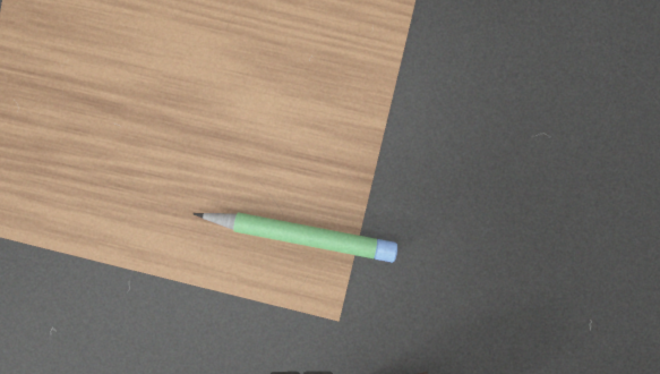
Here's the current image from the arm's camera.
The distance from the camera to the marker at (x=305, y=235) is 298mm.
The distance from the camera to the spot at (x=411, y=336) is 318mm.
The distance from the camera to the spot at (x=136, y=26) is 296mm.
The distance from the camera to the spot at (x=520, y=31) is 297mm.
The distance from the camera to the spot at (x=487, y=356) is 319mm.
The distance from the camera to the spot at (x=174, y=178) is 307mm.
